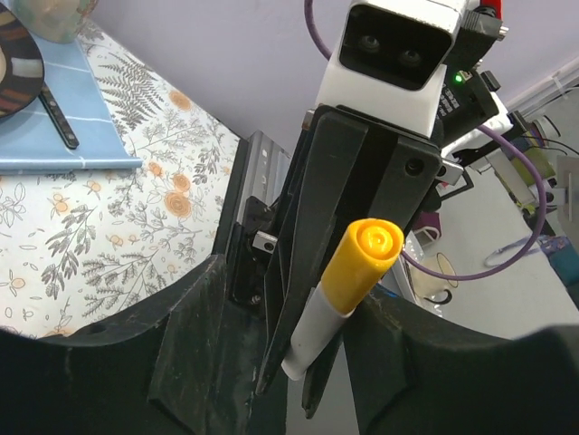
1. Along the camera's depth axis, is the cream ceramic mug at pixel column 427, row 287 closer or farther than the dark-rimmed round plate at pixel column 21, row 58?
farther
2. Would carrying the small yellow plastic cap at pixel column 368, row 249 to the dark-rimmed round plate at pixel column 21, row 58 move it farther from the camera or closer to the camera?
farther
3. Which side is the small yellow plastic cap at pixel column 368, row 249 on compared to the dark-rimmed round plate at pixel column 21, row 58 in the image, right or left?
right
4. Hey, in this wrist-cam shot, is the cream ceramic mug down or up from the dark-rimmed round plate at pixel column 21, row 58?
down
